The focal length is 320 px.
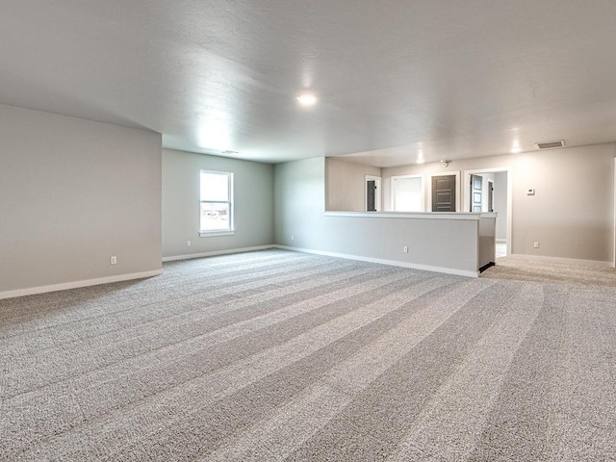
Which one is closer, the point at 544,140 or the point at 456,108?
the point at 456,108

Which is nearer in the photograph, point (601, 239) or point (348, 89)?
point (348, 89)

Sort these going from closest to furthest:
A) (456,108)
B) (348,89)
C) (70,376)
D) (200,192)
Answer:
1. (70,376)
2. (348,89)
3. (456,108)
4. (200,192)

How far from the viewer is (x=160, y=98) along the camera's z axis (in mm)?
3791

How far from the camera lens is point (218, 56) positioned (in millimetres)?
2746

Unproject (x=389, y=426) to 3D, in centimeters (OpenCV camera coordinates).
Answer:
(42, 102, 169)

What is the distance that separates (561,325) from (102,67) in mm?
4949

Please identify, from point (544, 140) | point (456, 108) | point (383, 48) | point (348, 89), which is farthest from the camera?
point (544, 140)

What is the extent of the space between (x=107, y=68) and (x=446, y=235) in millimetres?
5353

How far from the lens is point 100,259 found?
493 centimetres

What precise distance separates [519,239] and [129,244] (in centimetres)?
802

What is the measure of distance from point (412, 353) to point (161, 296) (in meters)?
3.19

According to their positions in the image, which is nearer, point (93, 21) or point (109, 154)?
point (93, 21)

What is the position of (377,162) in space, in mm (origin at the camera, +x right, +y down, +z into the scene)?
(1909, -1883, 8883)

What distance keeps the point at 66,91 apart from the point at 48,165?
1331mm

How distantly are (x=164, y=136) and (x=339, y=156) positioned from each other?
3.98 m

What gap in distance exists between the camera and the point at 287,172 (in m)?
8.72

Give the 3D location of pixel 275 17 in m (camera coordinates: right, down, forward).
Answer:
(-0.22, -1.44, 2.20)

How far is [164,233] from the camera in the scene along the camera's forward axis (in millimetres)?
7000

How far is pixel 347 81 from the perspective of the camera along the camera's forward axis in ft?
10.9

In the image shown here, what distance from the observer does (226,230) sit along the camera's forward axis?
8164 mm

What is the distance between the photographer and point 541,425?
5.55 feet

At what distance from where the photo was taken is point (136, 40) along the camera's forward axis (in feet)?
8.23
